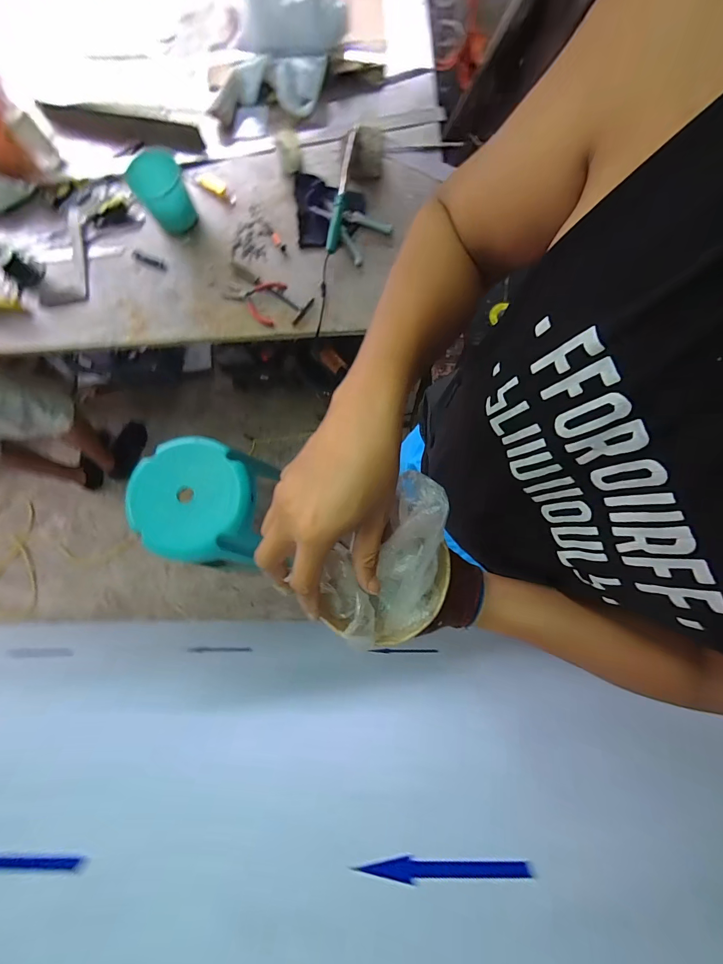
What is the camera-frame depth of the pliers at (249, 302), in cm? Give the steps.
Edges: (227, 293), (273, 328)
True size across the line of sight ≈ 13.4 cm
Size in the image = √((273 - 227)² + (328 - 293)²) = 58 px
Focal length ≈ 360 px
Distance from the camera = focal length × true size / size in the image = 360 × 13.4 / 58 = 83.2 cm
